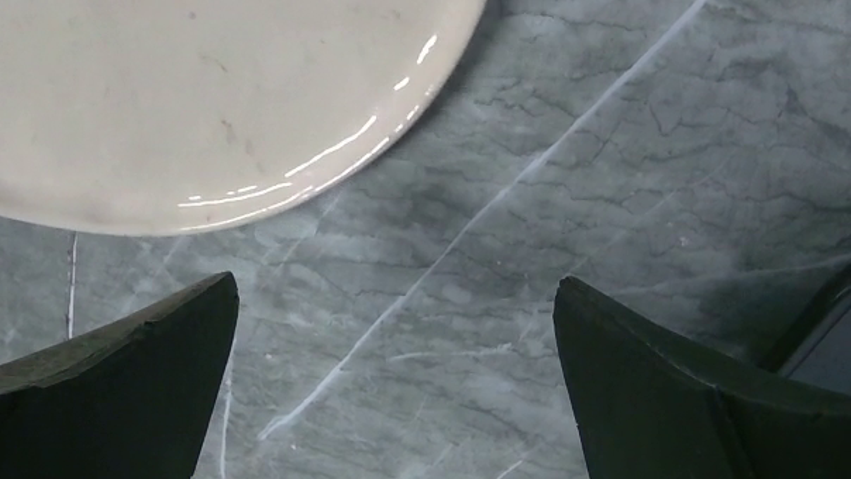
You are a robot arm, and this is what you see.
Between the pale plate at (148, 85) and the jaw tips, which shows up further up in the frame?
the pale plate at (148, 85)

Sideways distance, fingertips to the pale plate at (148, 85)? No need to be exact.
left 8 cm

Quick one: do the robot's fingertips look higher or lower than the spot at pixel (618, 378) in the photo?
higher

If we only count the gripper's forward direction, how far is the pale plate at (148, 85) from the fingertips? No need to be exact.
around 6 cm

